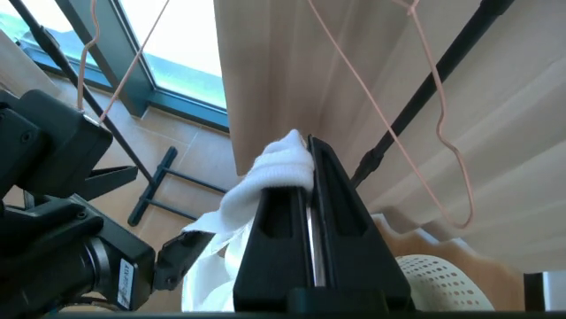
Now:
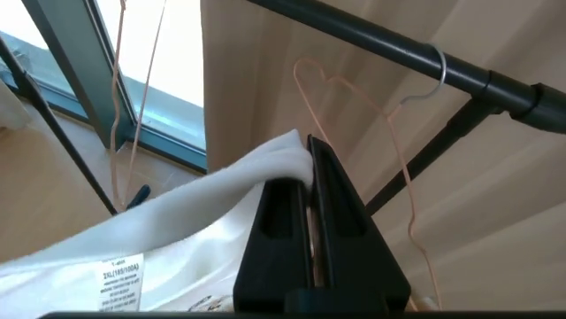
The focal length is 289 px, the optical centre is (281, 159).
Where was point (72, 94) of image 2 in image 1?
[94, 65]
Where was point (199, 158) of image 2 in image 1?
[220, 117]
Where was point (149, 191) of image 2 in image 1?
[176, 152]
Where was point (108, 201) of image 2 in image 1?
[139, 161]
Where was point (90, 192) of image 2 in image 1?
[122, 157]
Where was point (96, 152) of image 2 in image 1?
[123, 119]
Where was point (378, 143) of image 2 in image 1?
[402, 70]
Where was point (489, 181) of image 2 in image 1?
[528, 99]
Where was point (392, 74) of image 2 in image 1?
out of view
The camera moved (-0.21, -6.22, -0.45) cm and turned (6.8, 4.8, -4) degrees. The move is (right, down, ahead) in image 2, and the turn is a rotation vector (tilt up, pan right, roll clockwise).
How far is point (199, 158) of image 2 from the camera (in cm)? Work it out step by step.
In image 1: (220, 117)
Lens distortion: small
With the camera's turn undone = (220, 117) rotated by (-6.8, -4.8, 4) degrees = (197, 146)
Disparity in y = 146 - 158 = -12 px
Pixels from centre = 146 - 159 = -13 px
Depth = (focal length * move down - pixels from centre * move ahead) / disparity = (289 * (-6.22) - (-13) * (-0.45)) / (-12) = (-1797.58 - 5.85) / (-12) = -1803.43 / (-12) = 150.3 cm
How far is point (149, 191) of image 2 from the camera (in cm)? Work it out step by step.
In image 1: (176, 152)
Lens distortion: small
With the camera's turn undone = (176, 152) rotated by (-6.8, -4.8, 4) degrees = (147, 178)
Disparity in y = 178 - 191 = -13 px
Pixels from centre = 178 - 159 = 19 px
Depth = (focal length * move down - pixels from centre * move ahead) / disparity = (289 * (-6.22) - 19 * (-0.45)) / (-13) = (-1797.58 - (-8.55)) / (-13) = -1789.03 / (-13) = 137.6 cm
